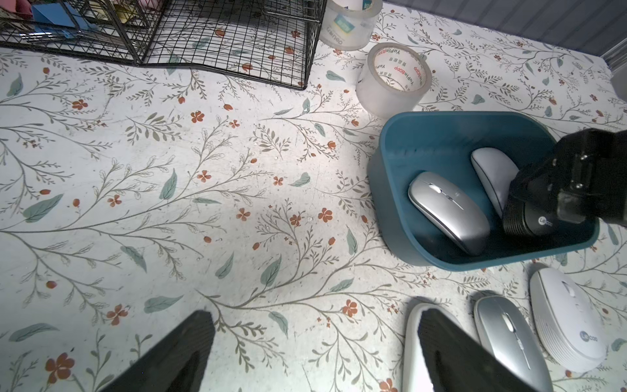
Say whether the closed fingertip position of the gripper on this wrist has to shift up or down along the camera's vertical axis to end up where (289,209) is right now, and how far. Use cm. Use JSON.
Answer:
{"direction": "up", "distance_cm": 3.5}

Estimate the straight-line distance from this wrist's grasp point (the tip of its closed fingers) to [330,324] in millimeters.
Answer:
142

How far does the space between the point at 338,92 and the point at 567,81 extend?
501mm

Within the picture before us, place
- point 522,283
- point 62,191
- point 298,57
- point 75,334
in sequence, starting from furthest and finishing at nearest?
1. point 298,57
2. point 522,283
3. point 62,191
4. point 75,334

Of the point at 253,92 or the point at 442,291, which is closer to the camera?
the point at 442,291

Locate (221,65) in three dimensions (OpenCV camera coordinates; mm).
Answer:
(-129, -171, 310)

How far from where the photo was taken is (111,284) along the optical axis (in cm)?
19.9

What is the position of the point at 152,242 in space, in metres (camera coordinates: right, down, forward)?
(-0.159, 0.044, 0.217)

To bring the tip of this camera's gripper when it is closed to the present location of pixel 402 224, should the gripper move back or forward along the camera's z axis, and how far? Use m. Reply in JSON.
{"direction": "forward", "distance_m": 0.102}

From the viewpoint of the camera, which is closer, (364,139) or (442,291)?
(442,291)

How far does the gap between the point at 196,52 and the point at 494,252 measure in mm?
470

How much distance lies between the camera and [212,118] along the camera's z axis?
278mm

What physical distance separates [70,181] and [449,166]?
1.481ft

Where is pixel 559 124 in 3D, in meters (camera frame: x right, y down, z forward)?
(0.444, -0.120, 0.394)

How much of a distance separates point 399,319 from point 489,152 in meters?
0.253

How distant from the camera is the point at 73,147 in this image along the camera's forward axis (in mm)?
236

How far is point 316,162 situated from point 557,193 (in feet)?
0.754

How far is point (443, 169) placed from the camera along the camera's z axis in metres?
0.308

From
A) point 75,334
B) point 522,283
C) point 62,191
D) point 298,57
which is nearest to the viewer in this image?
point 75,334

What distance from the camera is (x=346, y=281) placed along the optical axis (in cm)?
23.5

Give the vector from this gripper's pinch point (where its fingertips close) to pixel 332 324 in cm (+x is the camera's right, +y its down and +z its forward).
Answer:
(1.9, 7.0, 12.3)

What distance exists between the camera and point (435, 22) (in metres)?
0.442

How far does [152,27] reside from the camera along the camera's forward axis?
1.010 feet

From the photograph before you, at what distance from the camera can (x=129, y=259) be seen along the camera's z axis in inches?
8.20

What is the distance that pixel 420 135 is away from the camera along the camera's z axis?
281mm

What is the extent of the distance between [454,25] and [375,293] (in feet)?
1.715

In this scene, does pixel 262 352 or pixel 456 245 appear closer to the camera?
pixel 262 352
